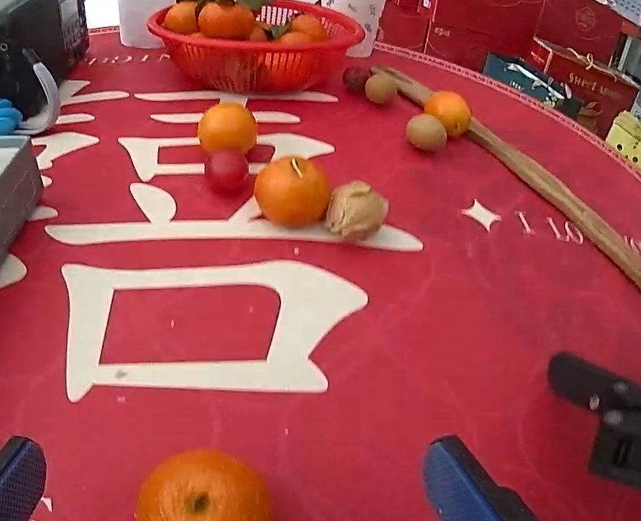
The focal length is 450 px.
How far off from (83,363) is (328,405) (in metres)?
0.093

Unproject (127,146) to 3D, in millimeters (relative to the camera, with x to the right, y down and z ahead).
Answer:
(-115, -73, 253)

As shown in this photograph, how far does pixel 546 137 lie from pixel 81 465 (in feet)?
1.401

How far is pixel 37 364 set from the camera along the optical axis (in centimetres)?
14.3

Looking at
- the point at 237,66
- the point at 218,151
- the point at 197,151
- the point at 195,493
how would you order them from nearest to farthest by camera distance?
the point at 195,493
the point at 218,151
the point at 197,151
the point at 237,66

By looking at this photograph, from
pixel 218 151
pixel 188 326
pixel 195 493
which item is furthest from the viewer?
pixel 218 151

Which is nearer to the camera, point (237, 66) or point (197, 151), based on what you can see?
point (197, 151)

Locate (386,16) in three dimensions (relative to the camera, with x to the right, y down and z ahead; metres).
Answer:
(0.240, -0.768, 1.268)

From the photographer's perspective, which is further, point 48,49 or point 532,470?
point 48,49

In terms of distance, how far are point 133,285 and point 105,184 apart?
81 mm

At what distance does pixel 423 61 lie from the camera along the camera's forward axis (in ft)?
1.490

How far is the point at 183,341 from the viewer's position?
0.163 metres

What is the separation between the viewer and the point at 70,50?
32.2 centimetres

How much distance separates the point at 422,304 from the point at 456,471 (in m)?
0.109

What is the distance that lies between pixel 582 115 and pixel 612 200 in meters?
1.356

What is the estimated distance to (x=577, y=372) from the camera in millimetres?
158

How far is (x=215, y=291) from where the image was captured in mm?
183

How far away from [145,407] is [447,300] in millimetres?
138

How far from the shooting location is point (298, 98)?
0.327 meters

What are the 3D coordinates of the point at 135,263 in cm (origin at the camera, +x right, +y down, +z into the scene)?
(-8.1, 0.0, 18.7)

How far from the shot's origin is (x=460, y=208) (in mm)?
257

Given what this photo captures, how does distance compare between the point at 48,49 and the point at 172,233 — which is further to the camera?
the point at 48,49

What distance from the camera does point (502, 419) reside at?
16.2 centimetres
